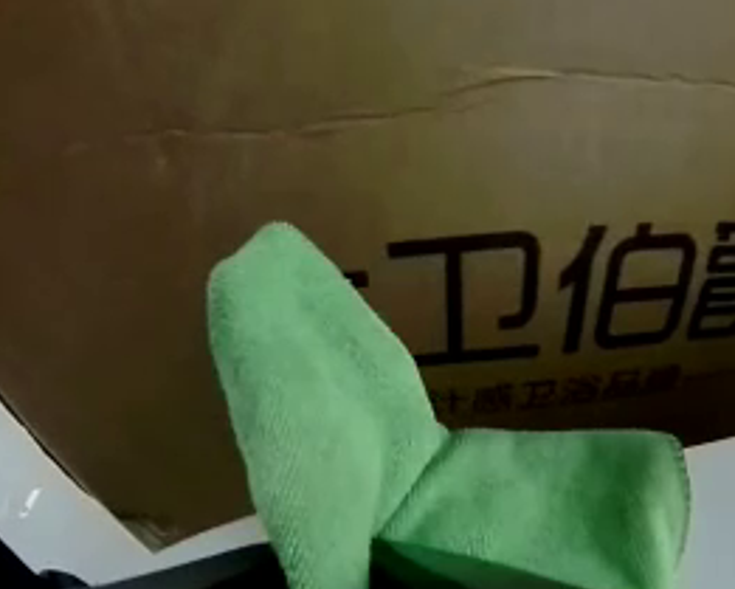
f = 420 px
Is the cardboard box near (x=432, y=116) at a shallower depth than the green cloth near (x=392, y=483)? no
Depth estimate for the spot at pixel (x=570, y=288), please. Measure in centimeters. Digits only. 20.4
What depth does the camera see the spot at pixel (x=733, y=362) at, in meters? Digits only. 0.225
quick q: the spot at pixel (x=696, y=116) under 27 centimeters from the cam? yes
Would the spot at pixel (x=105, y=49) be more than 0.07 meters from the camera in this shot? yes
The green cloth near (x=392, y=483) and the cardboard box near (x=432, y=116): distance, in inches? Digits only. 5.3
